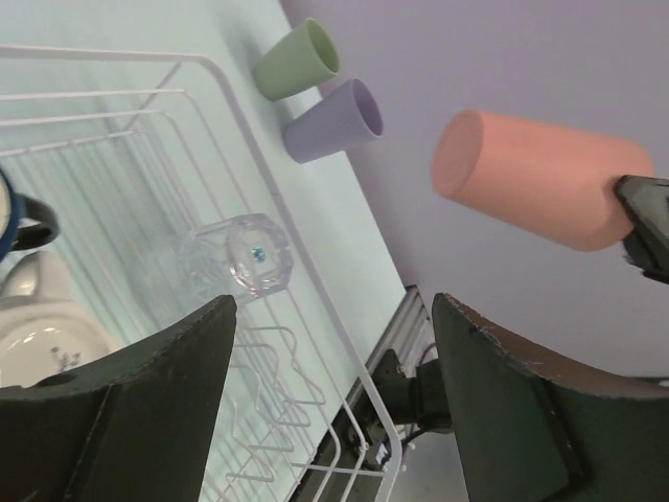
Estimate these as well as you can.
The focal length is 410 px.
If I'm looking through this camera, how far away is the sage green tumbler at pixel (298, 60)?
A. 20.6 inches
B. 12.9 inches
A.

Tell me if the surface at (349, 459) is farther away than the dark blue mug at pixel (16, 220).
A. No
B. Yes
B.

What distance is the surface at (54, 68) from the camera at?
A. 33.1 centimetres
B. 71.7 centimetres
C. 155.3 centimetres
A.

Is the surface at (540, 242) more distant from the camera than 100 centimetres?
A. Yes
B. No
B.

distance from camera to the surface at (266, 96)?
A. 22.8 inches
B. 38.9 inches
A.

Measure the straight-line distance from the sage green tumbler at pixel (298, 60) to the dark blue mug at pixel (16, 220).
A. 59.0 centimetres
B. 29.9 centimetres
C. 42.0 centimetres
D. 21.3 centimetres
C.

